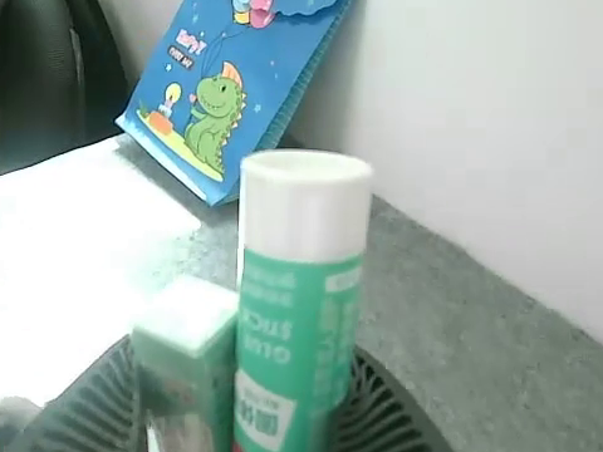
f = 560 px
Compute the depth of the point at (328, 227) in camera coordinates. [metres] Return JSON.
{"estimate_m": 0.084}
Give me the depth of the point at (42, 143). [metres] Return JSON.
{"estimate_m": 0.747}
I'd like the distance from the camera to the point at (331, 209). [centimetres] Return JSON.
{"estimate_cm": 8.4}
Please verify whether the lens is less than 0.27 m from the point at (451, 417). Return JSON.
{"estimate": false}
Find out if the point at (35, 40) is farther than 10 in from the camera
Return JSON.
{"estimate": true}
